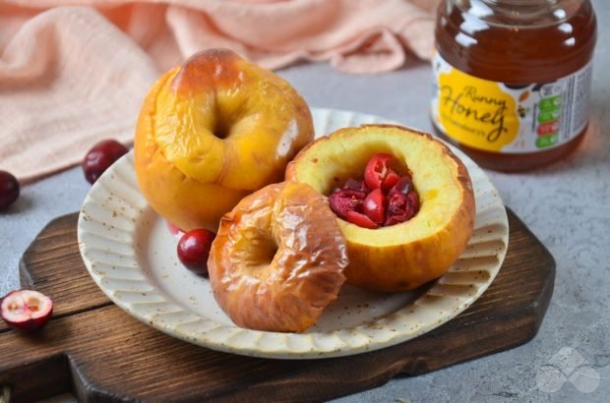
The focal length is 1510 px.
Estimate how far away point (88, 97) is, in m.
0.852
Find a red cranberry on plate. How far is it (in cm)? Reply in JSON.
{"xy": [196, 250], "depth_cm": 65.9}
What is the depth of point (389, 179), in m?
0.644
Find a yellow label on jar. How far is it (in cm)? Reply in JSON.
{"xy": [509, 109], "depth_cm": 74.1}
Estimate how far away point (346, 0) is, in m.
0.901
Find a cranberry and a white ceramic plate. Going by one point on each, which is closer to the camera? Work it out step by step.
Cranberry: pixel (101, 158), depth ≈ 76.6 cm
White ceramic plate: pixel (202, 321), depth ≈ 62.1 cm
Compare the depths: 62.1 < 76.6
Closer: white ceramic plate
